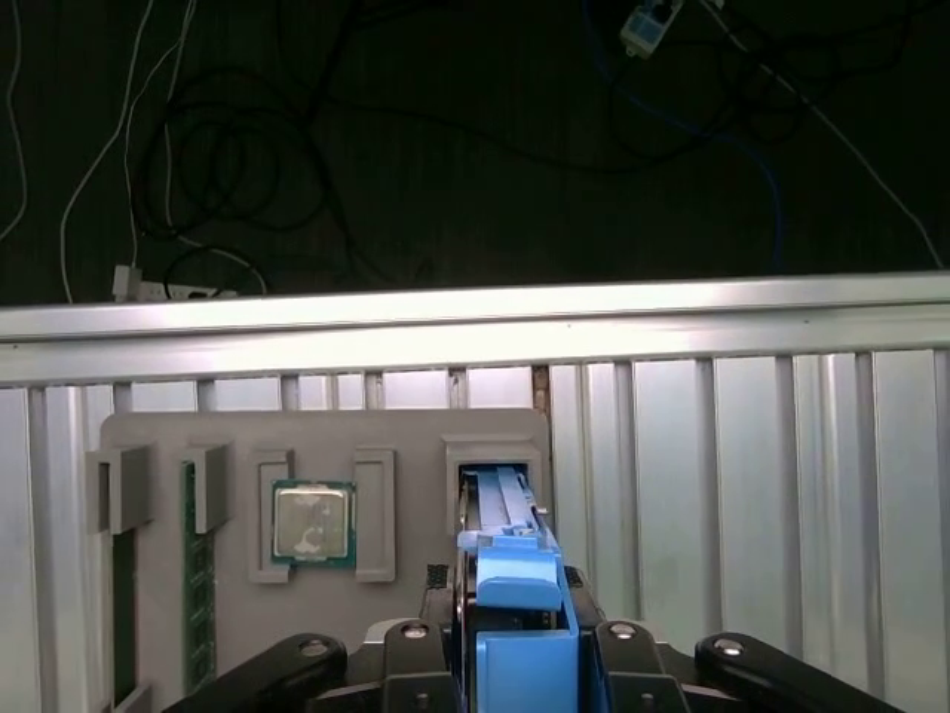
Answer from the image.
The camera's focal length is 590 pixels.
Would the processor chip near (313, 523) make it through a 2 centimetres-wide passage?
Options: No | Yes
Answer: No
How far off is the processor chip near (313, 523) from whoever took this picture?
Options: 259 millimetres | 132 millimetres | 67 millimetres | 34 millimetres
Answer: 259 millimetres
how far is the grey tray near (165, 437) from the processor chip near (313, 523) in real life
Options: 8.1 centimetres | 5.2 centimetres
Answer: 8.1 centimetres
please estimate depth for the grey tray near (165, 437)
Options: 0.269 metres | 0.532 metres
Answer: 0.269 metres
